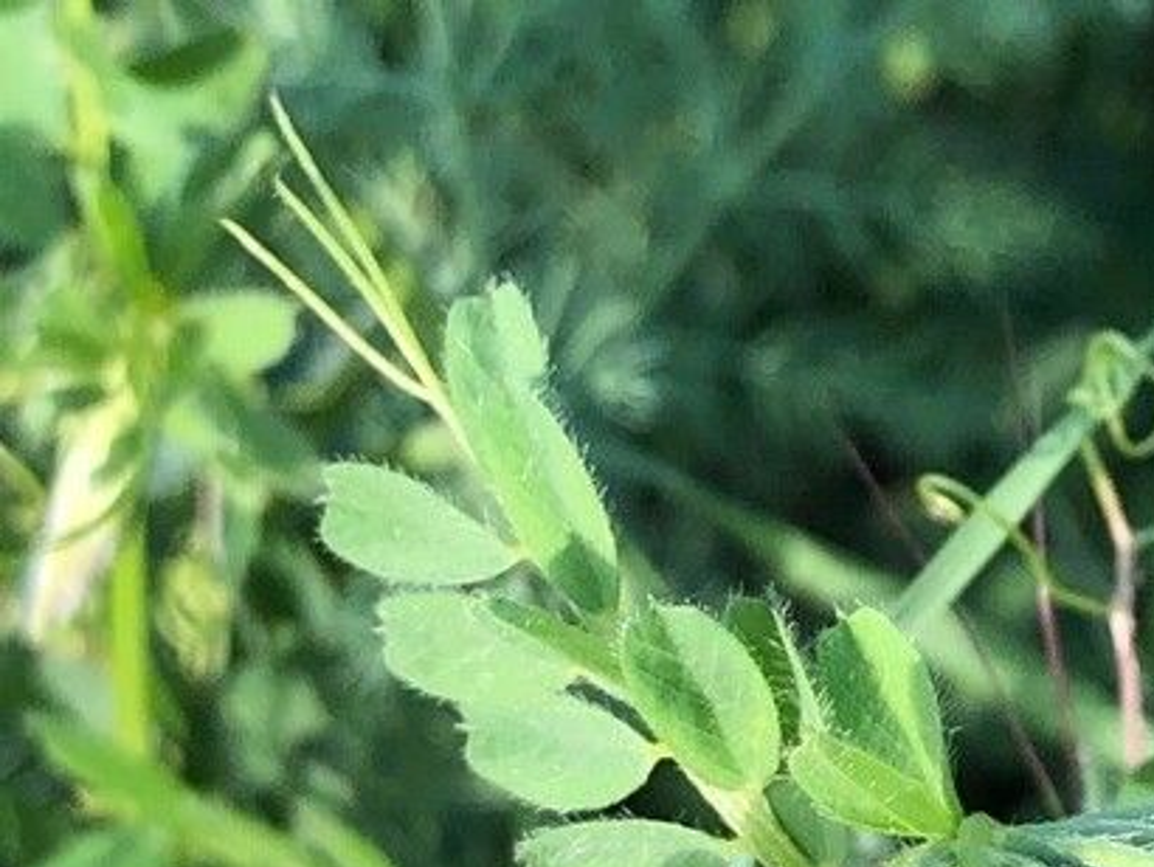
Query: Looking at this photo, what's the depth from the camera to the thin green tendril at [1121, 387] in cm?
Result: The camera is 24.8 cm from the thin green tendril at [1121, 387].
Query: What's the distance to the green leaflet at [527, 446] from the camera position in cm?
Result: It's 19.3 cm away.
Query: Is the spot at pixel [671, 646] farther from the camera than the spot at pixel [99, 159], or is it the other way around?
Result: The spot at pixel [99, 159], by depth.
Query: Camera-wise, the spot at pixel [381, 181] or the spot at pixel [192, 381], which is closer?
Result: The spot at pixel [192, 381].
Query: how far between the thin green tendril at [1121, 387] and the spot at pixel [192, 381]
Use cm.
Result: 6.1 cm or so.
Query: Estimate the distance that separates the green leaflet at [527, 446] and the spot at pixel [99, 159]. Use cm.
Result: About 7.8 cm.
